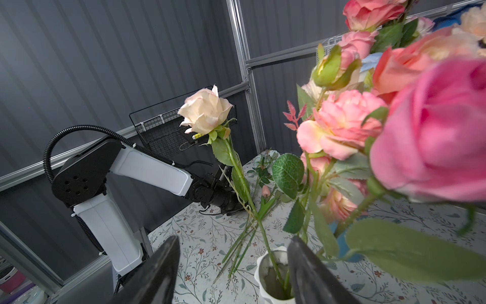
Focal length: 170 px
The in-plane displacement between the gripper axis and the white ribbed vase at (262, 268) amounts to four centimetres to the right and seventeen centimetres down.
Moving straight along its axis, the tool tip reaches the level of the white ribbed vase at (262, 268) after eight centimetres.
